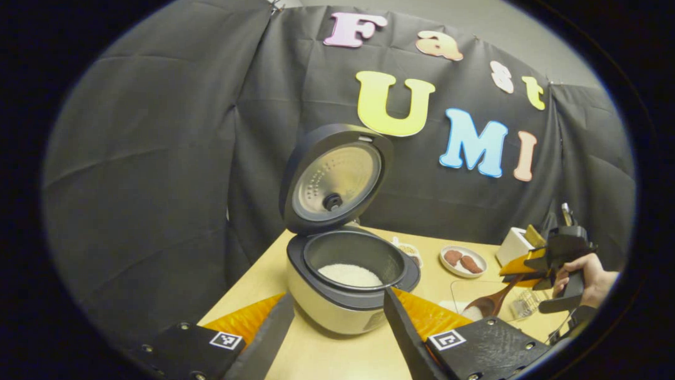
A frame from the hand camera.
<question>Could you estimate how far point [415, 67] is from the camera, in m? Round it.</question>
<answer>Its depth is about 0.73 meters.</answer>
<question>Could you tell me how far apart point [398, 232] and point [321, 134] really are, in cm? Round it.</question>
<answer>That's roughly 79 centimeters.</answer>
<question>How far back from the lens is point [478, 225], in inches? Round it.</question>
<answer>Estimated at 35 inches.</answer>
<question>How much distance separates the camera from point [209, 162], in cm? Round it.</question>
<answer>Its depth is about 72 centimeters.</answer>
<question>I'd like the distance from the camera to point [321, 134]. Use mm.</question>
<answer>323 millimeters.</answer>
